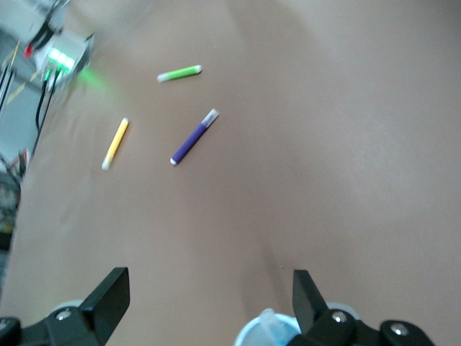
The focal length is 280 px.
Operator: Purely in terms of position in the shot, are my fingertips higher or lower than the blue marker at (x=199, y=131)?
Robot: The fingertips are lower in the shot.
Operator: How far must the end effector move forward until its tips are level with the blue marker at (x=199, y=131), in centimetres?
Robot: About 39.0 centimetres.
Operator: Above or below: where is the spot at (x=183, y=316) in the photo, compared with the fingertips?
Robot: The spot at (x=183, y=316) appears below the fingertips in the photo.
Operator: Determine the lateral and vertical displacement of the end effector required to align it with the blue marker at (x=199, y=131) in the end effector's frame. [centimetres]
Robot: Move the gripper 4.9 centimetres to the left and 9.8 centimetres up.
